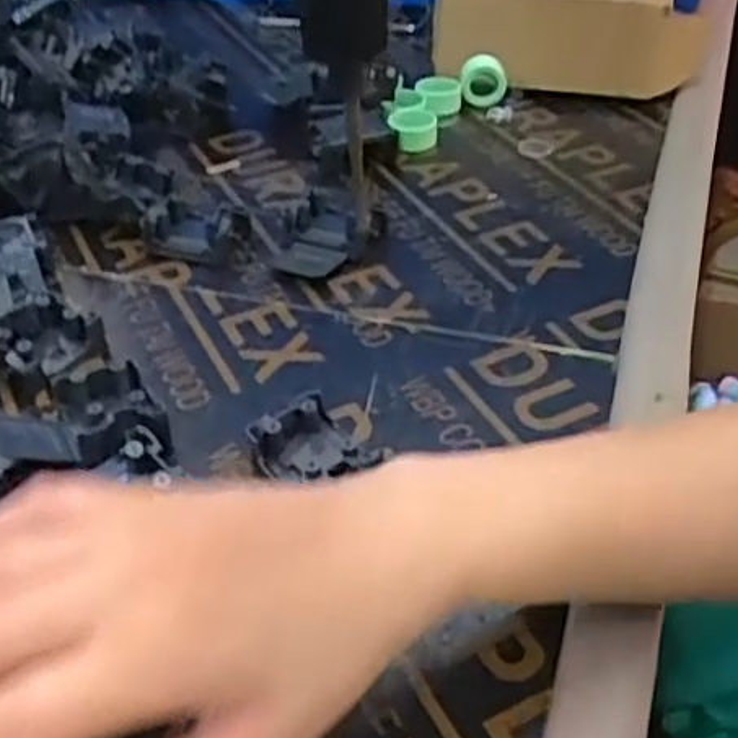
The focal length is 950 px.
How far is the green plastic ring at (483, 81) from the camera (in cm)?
69.0
